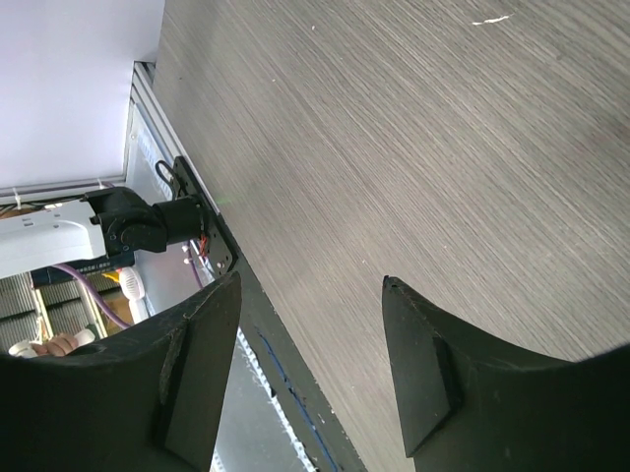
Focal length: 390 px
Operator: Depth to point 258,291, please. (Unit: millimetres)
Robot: ~504 mm.
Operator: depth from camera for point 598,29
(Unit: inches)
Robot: ~7 in.
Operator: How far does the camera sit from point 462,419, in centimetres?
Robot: ~7 cm.
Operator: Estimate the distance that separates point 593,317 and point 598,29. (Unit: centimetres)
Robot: ~15 cm.
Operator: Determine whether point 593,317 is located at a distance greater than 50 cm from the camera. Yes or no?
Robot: No.
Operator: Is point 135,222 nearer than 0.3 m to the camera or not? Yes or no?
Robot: No.
